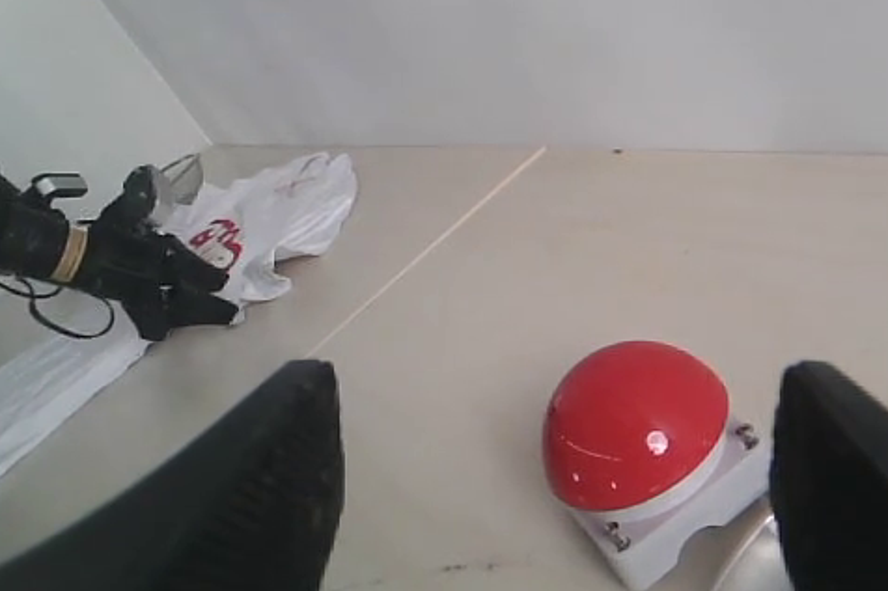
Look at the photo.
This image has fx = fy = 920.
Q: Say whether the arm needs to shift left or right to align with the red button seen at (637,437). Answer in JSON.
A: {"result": "right"}
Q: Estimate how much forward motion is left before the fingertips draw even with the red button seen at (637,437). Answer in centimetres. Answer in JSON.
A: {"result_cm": 22.0}
